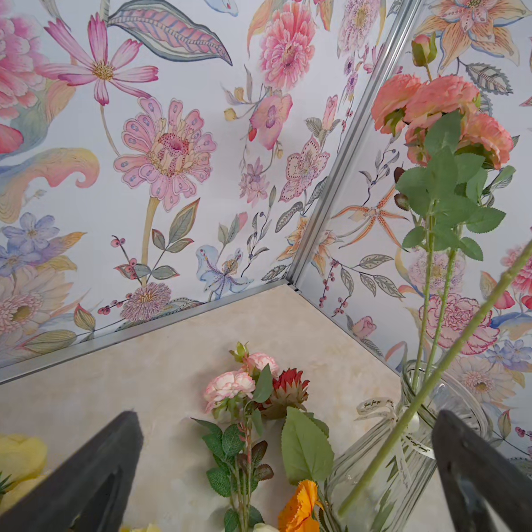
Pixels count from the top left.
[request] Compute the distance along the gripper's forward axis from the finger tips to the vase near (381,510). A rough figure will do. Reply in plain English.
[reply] The approach depth from the fingertips to the vase near (381,510) is about 0.12 meters.
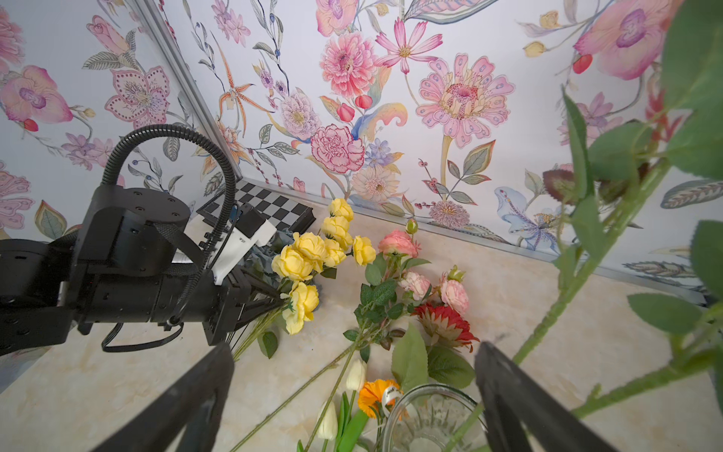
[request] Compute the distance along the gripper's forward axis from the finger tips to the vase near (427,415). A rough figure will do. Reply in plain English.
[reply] The approach depth from the fingertips to the vase near (427,415) is about 0.07 meters.
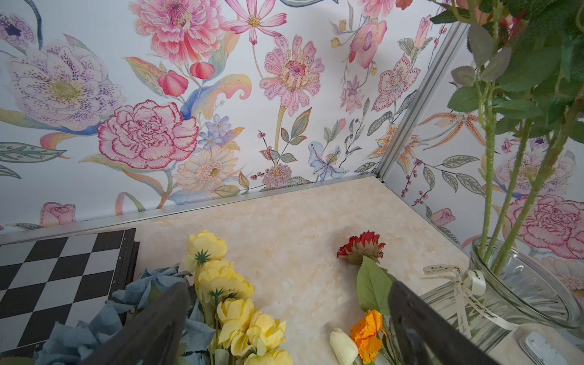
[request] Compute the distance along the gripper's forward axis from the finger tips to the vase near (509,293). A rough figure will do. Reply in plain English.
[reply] The approach depth from the fingertips to the vase near (509,293) is about 0.07 meters.
